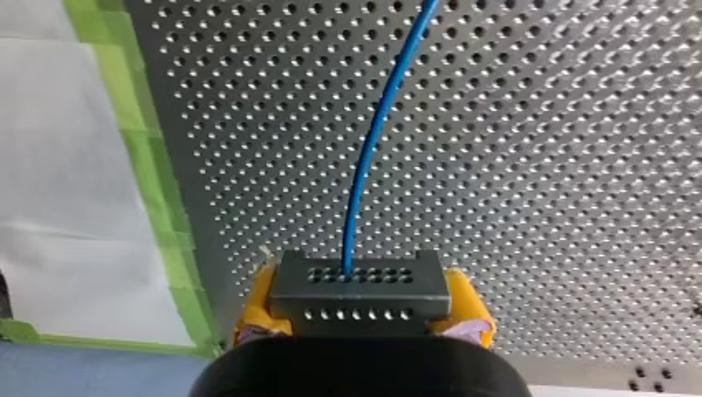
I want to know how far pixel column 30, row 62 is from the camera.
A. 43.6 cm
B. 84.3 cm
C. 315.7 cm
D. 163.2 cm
A
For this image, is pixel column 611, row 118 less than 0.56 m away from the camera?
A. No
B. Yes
B
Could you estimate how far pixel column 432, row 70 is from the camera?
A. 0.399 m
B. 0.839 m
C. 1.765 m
A
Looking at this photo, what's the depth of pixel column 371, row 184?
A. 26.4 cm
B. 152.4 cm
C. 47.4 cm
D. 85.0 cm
C
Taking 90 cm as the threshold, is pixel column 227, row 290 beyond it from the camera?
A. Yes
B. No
B
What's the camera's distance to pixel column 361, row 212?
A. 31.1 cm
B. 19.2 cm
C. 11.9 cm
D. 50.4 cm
D
